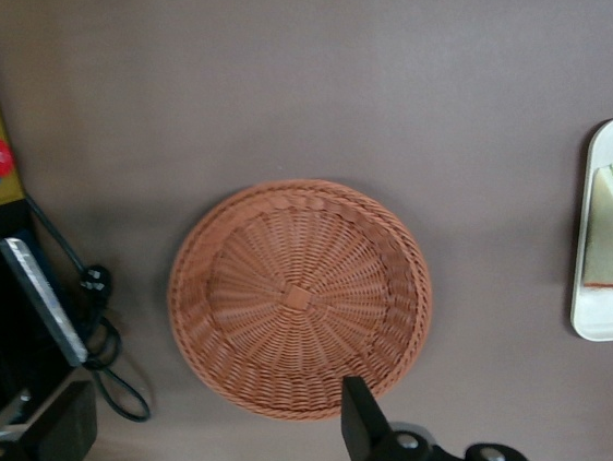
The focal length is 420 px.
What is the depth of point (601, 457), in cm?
57.1
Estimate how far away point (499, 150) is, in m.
0.464
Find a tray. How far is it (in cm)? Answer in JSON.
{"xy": [586, 306], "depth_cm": 50.3}
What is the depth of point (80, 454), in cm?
13.2
